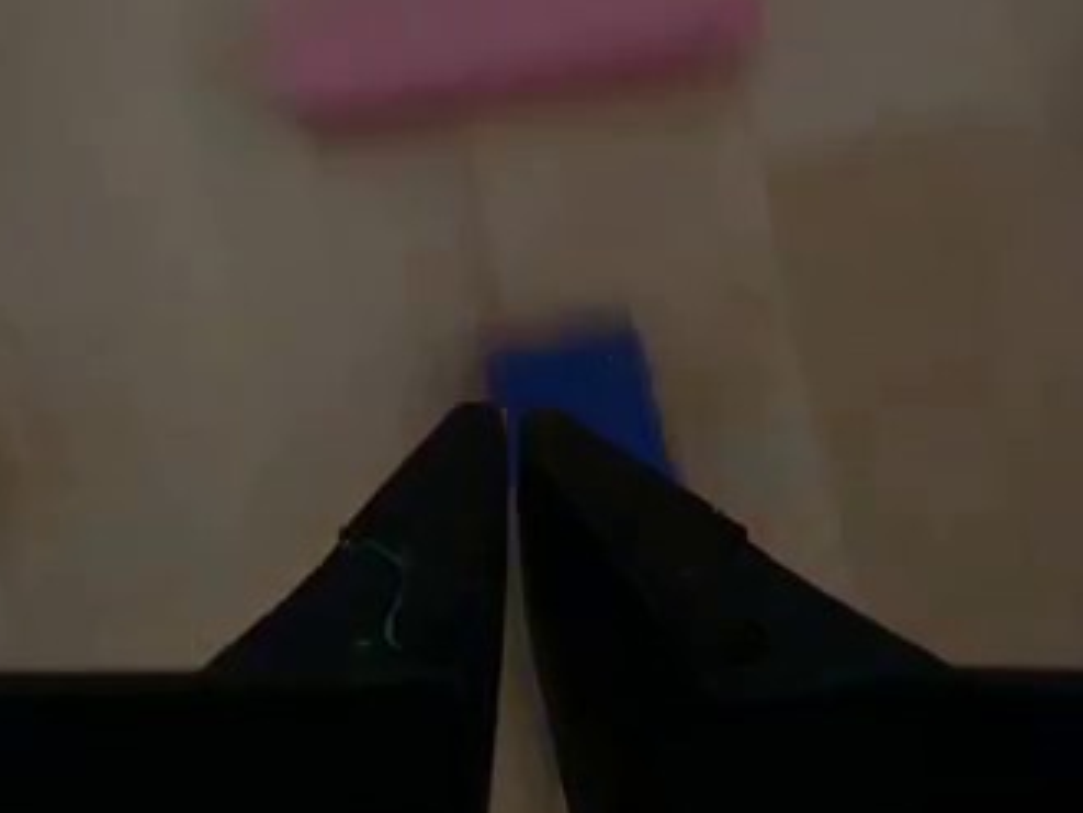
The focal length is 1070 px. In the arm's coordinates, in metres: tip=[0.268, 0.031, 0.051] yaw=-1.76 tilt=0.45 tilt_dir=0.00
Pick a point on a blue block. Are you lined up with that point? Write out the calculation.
Blue block: pixel (584, 386)
Spot straight below the gripper: (513, 415)
Error right in the picture: about 0.010 m
Error up in the picture: about 0.005 m
Picture right, in the arm's axes = (cos(yaw), sin(yaw)) = (cos(-1.76), sin(-1.76)) = (-0.188, -0.982)
Picture up, in the arm's axes = (-sin(yaw), cos(yaw)) = (0.982, -0.188)
Move = error right * picture right + error up * picture up = 0.010 * (-0.188, -0.982) + 0.005 * (0.982, -0.188) = (0.003, -0.011) m
Target = tip + move = (0.268, 0.031) + (0.003, -0.011) = (0.271, 0.020) m
Distance to move = sqrt(0.003^2 + (-0.011)^2) = 0.011 m
Lined up (within 0.02 m)? 0.011 < 0.02, so yes
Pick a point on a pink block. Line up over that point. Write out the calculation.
Pink block: pixel (508, 8)
Spot straight below the gripper: (513, 415)
Error right in the picture: about 0.000 m
Error up in the picture: about 0.064 m
Picture right, in the arm's axes = (cos(yaw), sin(yaw)) = (cos(-1.76), sin(-1.76)) = (-0.188, -0.982)
Picture up, in the arm's axes = (-sin(yaw), cos(yaw)) = (0.982, -0.188)
Move = error right * picture right + error up * picture up = 0.000 * (-0.188, -0.982) + 0.064 * (0.982, -0.188) = (0.063, -0.012) m
Target = tip + move = (0.268, 0.031) + (0.063, -0.012) = (0.331, 0.019) m
Distance to move = sqrt(0.063^2 + (-0.012)^2) = 0.064 m
Lined up already (within 0.02 m)? 0.064 >= 0.02, so no
